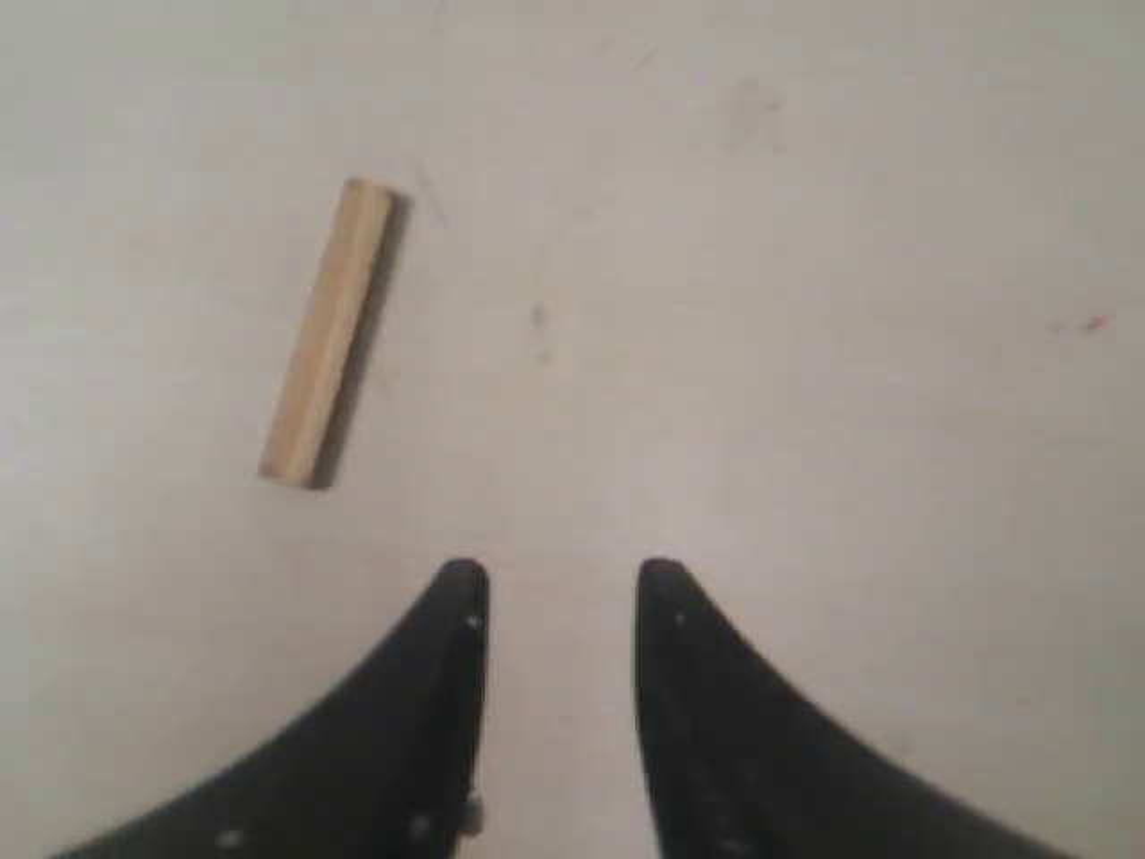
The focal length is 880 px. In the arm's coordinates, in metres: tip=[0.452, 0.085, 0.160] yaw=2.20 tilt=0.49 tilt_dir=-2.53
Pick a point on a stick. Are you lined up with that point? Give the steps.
Stick: pixel (312, 383)
Spot straight below the gripper: (552, 558)
Error right in the picture ≈ -0.081 m
Error up in the picture ≈ 0.057 m
Picture right, in the arm's axes = (cos(yaw), sin(yaw)) = (cos(2.20), sin(2.20)) = (-0.589, 0.808)
Picture up, in the arm's axes = (-sin(yaw), cos(yaw)) = (-0.808, -0.589)
Move = error right · picture right + error up · picture up = -0.081 · (-0.589, 0.808) + 0.057 · (-0.808, -0.589) = (0.002, -0.099) m
Goal = tip + move = (0.452, 0.085) + (0.002, -0.099) = (0.454, -0.014) m
Length of the move = √(0.002² + (-0.099)²) = 0.099 m
Lined up (within 0.02 m)? 0.099 ≥ 0.02, so no
